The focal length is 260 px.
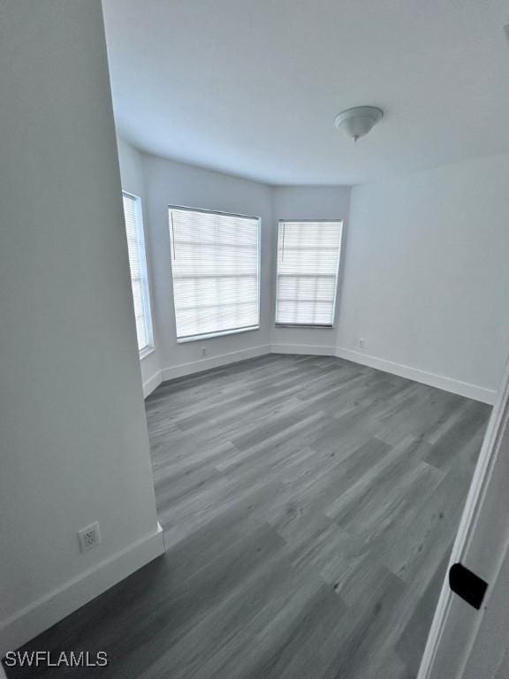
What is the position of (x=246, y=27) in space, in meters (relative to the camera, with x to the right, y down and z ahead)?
(-0.04, -1.46, 1.24)

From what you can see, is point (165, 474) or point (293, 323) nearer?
point (165, 474)

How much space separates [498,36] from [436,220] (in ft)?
6.86

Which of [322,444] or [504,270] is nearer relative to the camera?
[322,444]

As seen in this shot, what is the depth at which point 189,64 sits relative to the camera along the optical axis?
1462 mm

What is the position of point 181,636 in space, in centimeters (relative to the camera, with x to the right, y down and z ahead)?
(-29, 120, 107)

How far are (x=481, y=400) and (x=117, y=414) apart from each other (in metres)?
3.65

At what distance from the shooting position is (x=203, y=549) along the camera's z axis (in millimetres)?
1402

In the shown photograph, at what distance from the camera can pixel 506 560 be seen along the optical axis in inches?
16.3

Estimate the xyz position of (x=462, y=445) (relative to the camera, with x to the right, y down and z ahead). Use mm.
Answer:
(1755, 891, 2232)

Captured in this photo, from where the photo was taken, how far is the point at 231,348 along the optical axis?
13.3ft

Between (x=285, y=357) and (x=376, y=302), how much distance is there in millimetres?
1585

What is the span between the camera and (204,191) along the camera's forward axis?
10.8ft

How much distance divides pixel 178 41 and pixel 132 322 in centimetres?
144

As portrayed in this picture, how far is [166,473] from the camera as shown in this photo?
6.26 feet

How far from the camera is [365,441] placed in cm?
226

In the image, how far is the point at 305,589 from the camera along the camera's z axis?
1.23 m

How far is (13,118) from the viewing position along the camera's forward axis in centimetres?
75

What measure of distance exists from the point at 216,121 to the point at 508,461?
2574mm

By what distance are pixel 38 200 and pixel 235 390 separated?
2636mm

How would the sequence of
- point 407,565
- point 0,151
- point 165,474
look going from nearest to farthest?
1. point 0,151
2. point 407,565
3. point 165,474

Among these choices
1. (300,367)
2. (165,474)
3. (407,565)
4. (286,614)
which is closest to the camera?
(286,614)
